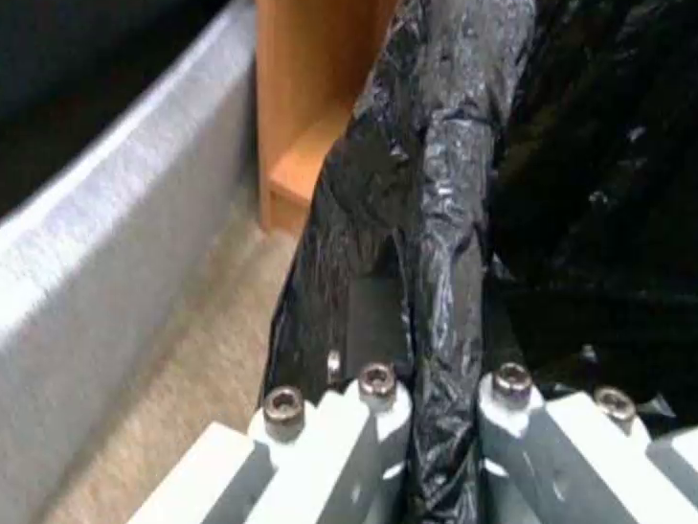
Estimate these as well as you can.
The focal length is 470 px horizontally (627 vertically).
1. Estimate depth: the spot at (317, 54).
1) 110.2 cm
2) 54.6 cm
2
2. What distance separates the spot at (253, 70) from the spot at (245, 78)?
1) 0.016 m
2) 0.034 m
1
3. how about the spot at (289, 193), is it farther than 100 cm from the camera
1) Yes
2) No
2
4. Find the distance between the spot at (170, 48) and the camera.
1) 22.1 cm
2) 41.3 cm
2
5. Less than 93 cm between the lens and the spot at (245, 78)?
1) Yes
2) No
1
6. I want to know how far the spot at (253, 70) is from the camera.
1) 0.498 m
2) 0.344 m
1
